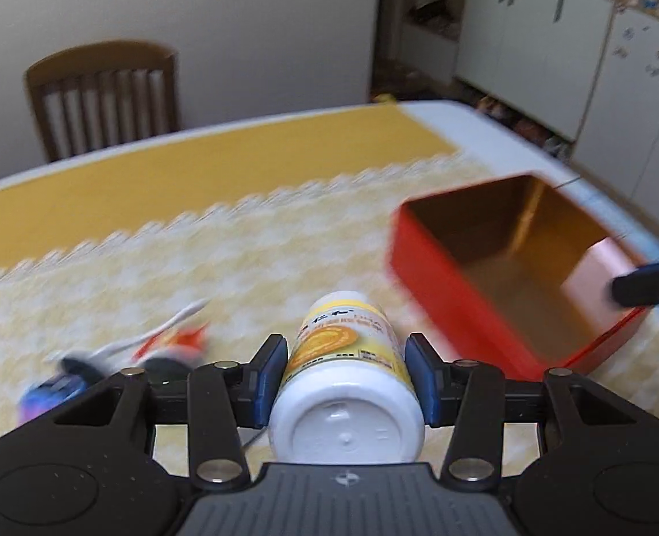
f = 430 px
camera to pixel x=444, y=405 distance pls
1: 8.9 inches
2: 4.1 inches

2

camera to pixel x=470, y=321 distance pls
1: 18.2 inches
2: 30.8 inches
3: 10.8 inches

3

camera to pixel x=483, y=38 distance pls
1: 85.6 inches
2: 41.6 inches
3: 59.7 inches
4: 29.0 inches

1

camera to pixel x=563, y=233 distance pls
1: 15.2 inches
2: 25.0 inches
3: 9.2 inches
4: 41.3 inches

1

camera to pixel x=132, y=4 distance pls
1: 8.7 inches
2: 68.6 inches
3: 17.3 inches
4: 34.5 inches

4

